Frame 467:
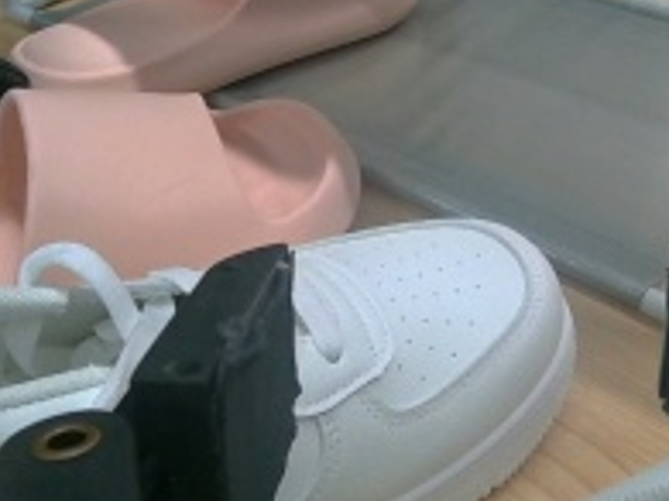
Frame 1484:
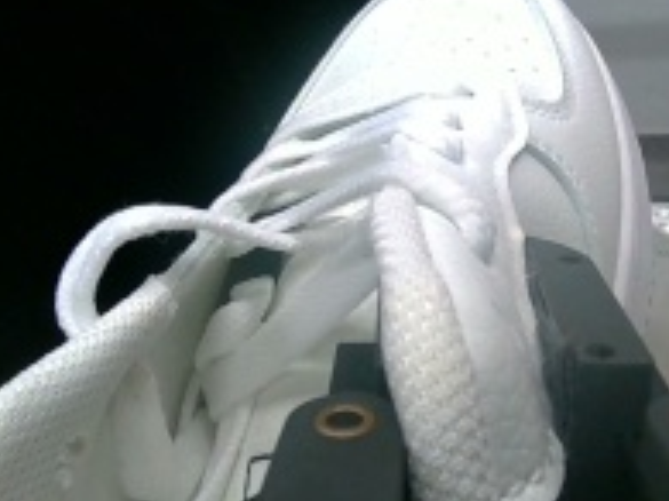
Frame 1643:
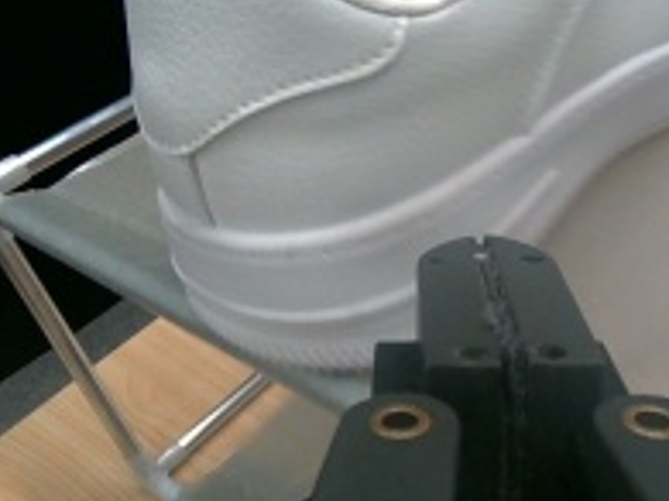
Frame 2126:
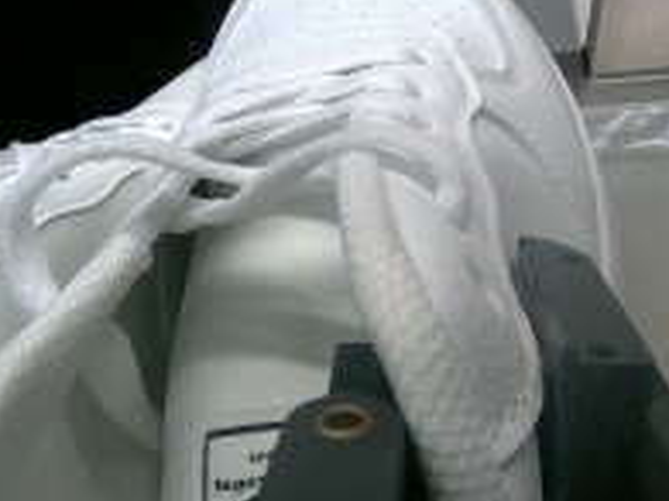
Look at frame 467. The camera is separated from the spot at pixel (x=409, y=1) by 469 mm.
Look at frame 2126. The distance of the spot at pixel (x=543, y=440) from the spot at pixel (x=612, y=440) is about 8 mm.
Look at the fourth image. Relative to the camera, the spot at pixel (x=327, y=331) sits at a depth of 108 mm.
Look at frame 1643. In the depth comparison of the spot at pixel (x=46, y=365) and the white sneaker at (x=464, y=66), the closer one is the white sneaker at (x=464, y=66).
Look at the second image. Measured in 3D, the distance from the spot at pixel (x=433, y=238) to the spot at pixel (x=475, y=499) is 37 mm.
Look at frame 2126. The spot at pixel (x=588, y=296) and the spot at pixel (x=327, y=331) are 38 mm apart.
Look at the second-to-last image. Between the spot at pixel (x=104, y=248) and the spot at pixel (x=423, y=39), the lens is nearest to the spot at pixel (x=423, y=39).
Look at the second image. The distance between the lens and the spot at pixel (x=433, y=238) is 97 mm.
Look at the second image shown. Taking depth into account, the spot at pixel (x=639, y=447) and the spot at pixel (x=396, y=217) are 43 mm apart.
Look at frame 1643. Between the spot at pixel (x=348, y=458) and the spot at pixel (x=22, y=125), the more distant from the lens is the spot at pixel (x=22, y=125).
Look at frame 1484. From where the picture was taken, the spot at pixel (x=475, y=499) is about 71 mm away.
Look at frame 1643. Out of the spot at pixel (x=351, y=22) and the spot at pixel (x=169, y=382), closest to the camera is the spot at pixel (x=351, y=22).
